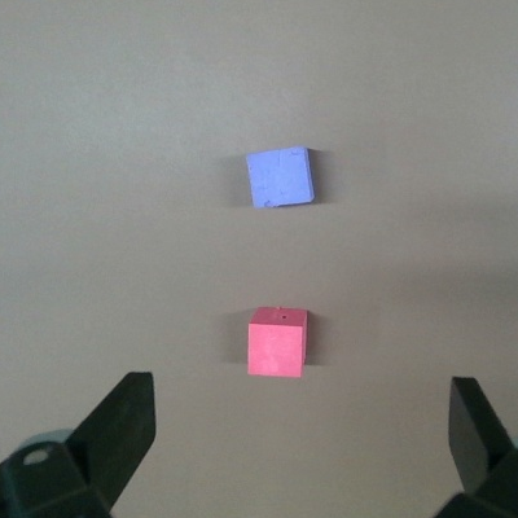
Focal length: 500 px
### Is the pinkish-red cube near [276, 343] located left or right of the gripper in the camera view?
Left.

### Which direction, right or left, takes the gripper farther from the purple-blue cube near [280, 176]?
Right.

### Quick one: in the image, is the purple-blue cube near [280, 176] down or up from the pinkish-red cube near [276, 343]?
Up.

